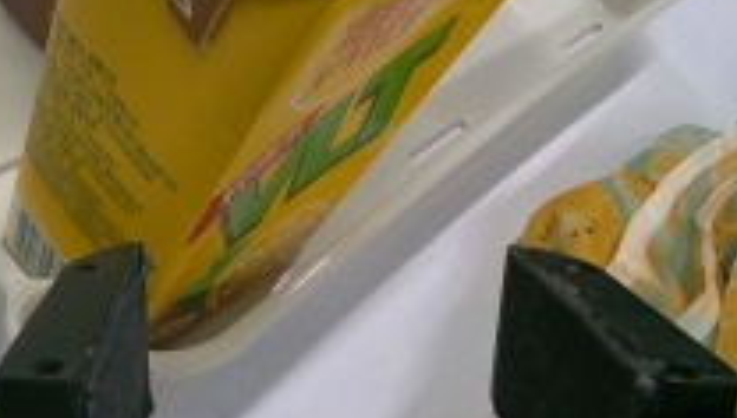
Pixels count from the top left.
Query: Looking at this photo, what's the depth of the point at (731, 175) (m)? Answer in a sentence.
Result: From the viewpoint of this photo, the point at (731, 175) is 0.260 m away.
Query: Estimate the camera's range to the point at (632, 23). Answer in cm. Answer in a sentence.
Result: The point at (632, 23) has a depth from the camera of 28.3 cm.
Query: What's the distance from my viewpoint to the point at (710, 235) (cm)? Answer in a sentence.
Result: Looking through the camera, the point at (710, 235) is about 24.3 cm away.
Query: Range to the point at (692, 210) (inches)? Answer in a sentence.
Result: In this image, the depth of the point at (692, 210) is roughly 9.7 in.
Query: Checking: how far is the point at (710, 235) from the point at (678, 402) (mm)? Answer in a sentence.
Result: The actual distance between the point at (710, 235) and the point at (678, 402) is close to 183 mm.
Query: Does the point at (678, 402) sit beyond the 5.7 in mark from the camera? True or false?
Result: false
